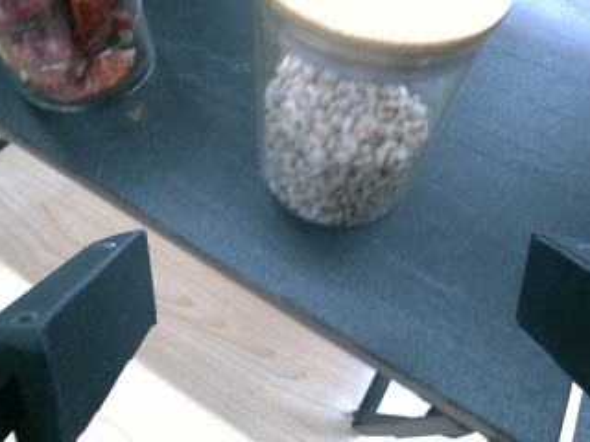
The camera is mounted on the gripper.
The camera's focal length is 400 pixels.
Of the spot at (384,372) and the spot at (185,418), the more distant from the viewpoint is the spot at (185,418).
As the crow flies, the spot at (384,372) to the spot at (585,146) is 5.9 inches.
Ranking the spot at (216,201) and the spot at (585,146) by depth, the farther comes out as the spot at (585,146).
Relative to the camera, the spot at (148,126) sits at a depth of 7.3 inches.
